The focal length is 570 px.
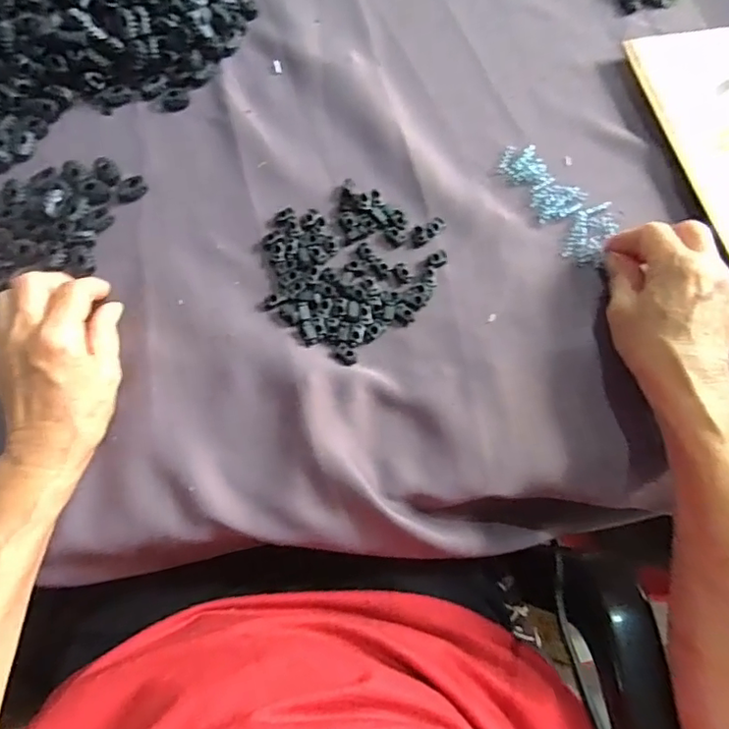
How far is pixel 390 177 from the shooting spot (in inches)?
16.60

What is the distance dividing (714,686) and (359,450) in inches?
8.71

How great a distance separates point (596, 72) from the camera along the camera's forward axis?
0.480m

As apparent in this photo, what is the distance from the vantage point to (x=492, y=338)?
0.390 m

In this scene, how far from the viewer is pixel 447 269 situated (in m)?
0.406

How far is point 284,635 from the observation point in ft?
1.083

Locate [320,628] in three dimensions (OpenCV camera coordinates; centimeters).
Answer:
(-2.7, 15.2, 33.8)

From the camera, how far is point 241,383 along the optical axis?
1.168ft

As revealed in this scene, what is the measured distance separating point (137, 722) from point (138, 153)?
14.86 inches

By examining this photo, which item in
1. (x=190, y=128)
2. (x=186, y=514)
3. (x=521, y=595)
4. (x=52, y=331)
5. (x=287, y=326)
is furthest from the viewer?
(x=521, y=595)

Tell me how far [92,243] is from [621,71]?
0.443 m

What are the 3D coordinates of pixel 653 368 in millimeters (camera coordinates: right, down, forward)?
(166, 1, 354)

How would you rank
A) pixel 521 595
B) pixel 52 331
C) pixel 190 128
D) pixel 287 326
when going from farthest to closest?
pixel 521 595 → pixel 190 128 → pixel 287 326 → pixel 52 331

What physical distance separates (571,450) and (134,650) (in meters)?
0.298

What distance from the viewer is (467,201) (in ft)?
1.391

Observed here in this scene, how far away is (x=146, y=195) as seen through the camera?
0.404 metres

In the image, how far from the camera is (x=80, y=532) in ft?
1.070

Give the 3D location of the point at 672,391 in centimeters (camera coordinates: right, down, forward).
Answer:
(17.2, 1.4, 34.6)

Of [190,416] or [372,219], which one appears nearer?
[190,416]

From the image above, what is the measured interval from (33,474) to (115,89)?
0.309 meters

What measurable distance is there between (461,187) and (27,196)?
32.4 cm

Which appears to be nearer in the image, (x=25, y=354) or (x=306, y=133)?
(x=25, y=354)

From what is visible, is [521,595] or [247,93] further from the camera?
[521,595]
